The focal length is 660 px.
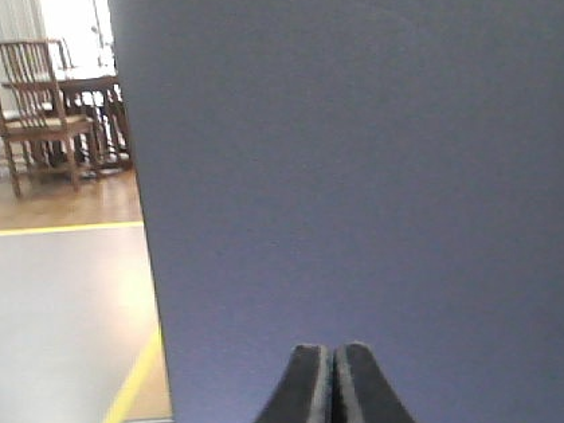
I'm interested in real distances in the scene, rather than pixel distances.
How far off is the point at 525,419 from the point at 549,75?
0.953 ft

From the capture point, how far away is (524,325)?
53.2 cm

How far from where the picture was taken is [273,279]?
0.549 meters

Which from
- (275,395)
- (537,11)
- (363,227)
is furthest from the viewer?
(363,227)

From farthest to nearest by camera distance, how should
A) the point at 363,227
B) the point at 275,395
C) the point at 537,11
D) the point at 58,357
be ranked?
the point at 58,357 → the point at 363,227 → the point at 537,11 → the point at 275,395

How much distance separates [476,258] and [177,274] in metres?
0.246

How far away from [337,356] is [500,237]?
435 millimetres

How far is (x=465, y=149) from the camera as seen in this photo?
497 millimetres

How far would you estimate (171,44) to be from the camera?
0.503m

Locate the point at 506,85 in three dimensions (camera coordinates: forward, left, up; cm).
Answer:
(48.0, -16.6, 9.3)

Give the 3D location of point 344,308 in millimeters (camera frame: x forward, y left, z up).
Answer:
(548, -52, -81)

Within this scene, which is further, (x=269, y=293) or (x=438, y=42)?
(x=269, y=293)

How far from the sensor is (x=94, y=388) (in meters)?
2.116

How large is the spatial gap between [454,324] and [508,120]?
172 millimetres

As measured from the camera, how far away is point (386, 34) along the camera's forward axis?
0.482 metres

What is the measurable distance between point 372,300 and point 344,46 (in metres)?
0.205

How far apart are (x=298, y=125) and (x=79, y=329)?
7.337 ft

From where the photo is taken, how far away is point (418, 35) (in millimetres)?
479

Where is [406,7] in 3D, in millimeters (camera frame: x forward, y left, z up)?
(475, -89, 147)

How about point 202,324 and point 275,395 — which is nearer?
point 275,395

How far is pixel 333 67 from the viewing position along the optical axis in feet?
1.618

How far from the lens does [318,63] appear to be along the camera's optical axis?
1.619 feet

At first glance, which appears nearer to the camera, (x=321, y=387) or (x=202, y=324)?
(x=321, y=387)
